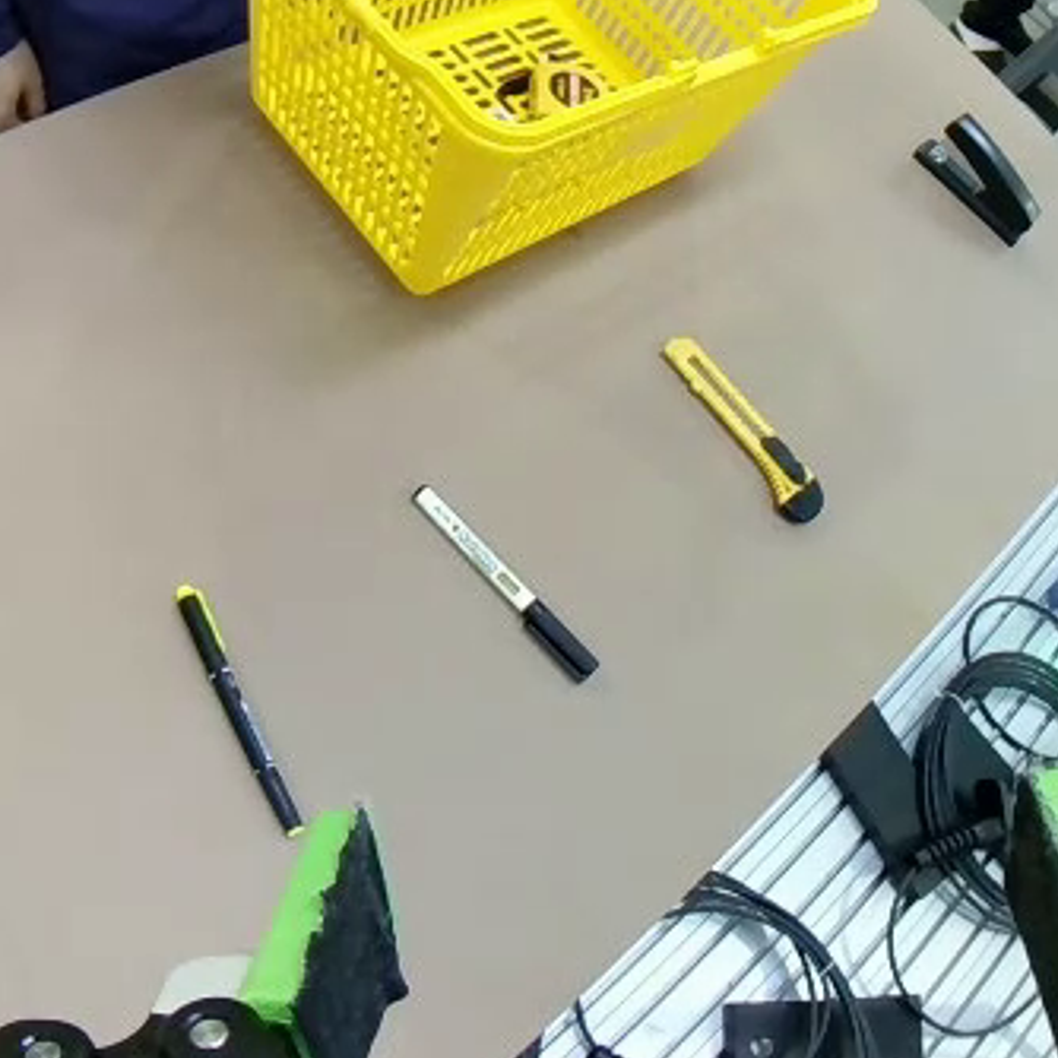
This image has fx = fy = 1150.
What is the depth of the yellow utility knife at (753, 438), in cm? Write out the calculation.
Actual size ≈ 14.3 cm
Edges: (679, 339), (812, 516)
Apparent size = √((812 - 679)² + (516 - 339)²) = 221 px
Depth = focal length × actual size / apparent size = 1150 × 14.3 / 221 = 74.4 cm
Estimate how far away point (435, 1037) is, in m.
0.490
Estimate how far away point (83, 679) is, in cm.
50.5
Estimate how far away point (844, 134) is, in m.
0.936
